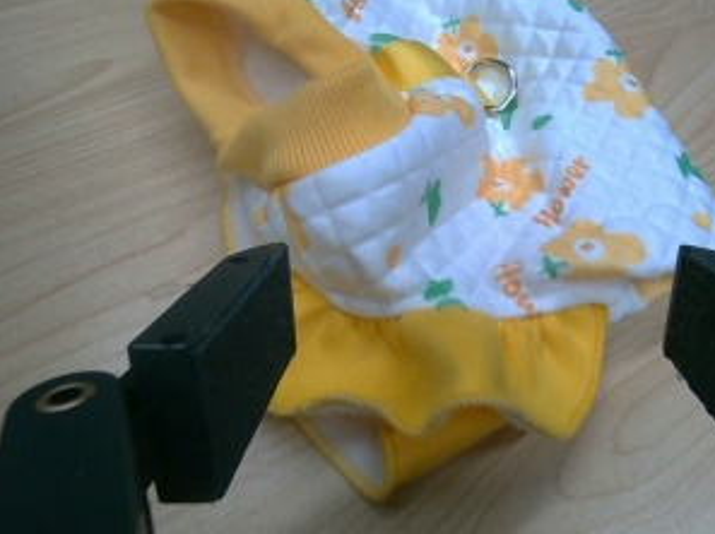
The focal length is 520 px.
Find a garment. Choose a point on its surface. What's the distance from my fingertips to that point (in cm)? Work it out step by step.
Where the fingertips would meet: at (475, 280), depth ≈ 11.4 cm
Garment: at (463, 184), depth ≈ 16.5 cm
Ahead = object depth - fingertip depth = 16.5 - 11.4 = 5.1 cm
Right of the fingertips ≈ 0.0 cm
Down from the fingertips ≈ -2.7 cm
Total distance = sqrt(ahead^2 + right^2 + down^2) = sqrt(5.1^2 + 0.0^2 + (-2.7)^2) = 5.8 cm
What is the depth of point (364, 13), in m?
0.191
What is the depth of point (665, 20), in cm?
26.7
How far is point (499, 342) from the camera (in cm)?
12.5
